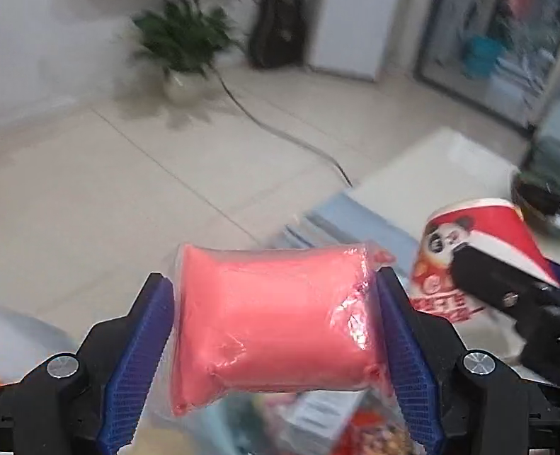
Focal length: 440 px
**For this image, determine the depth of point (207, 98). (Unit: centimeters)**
203.1 centimeters

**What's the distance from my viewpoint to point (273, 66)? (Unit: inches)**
96.3 inches

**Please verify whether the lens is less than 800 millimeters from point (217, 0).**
No

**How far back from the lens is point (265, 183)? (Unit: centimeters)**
162.3 centimeters

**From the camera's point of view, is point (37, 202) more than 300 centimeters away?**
No

